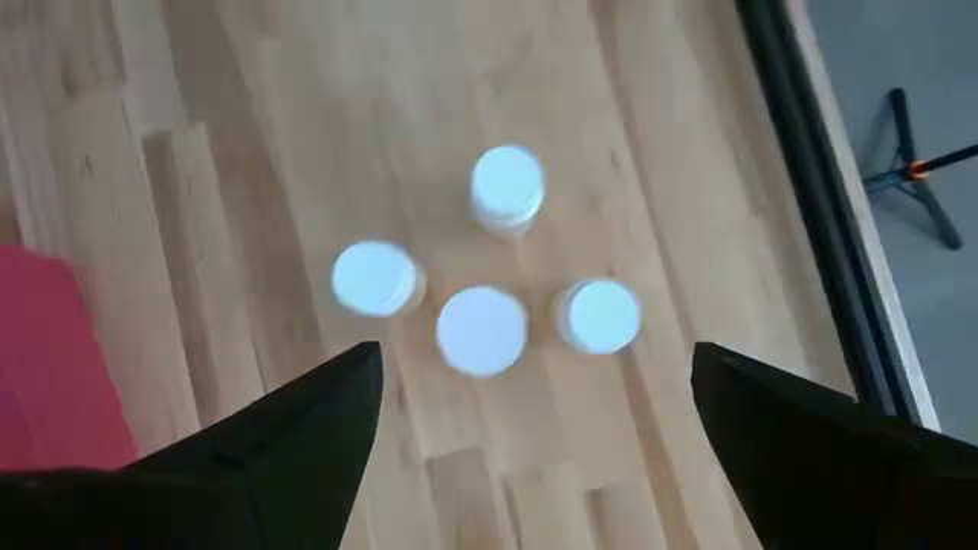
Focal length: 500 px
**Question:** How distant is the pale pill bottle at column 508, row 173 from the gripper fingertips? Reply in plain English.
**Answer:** Around 16 cm to the pale pill bottle at column 508, row 173.

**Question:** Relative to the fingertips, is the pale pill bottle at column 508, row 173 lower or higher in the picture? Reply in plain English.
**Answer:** The pale pill bottle at column 508, row 173 is higher in the picture.

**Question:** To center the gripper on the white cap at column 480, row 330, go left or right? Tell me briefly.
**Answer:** Going by the photo, left.

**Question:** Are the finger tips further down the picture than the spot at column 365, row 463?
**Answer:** No.

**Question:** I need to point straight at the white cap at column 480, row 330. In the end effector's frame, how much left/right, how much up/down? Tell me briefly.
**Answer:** Go 2 cm left and 6 cm down.

